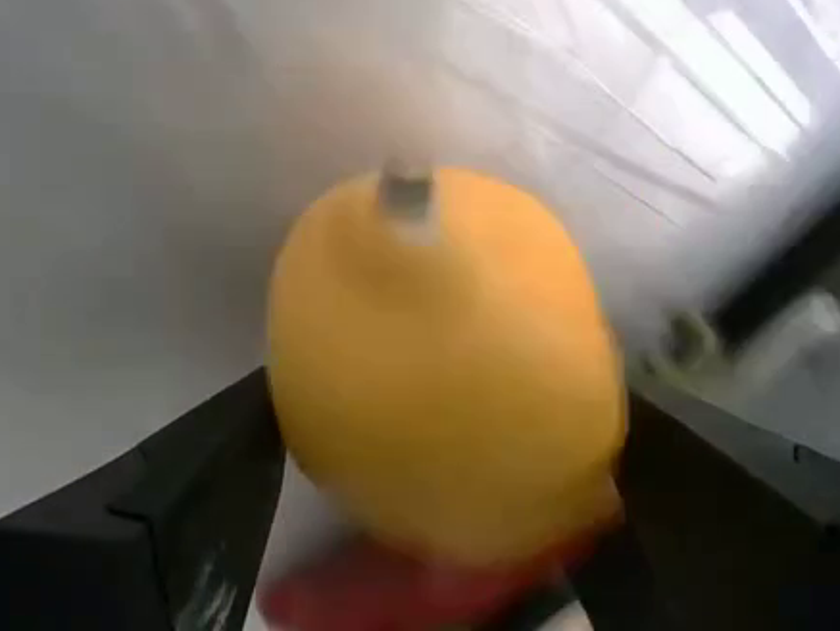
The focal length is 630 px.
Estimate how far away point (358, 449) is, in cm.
8.1
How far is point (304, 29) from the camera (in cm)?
8.9
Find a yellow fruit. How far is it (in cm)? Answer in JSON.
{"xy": [446, 362], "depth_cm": 7.8}
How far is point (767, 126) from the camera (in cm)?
13.1
